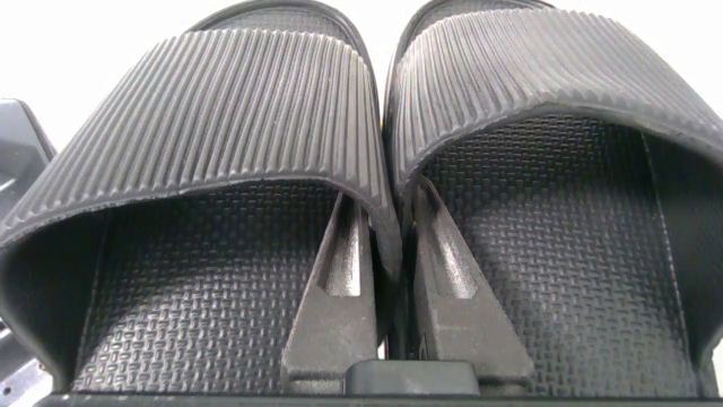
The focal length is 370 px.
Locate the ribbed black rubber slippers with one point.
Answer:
(226, 135)

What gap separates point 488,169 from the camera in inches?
5.59

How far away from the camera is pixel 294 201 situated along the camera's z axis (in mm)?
119

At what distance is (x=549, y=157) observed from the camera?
15.2cm
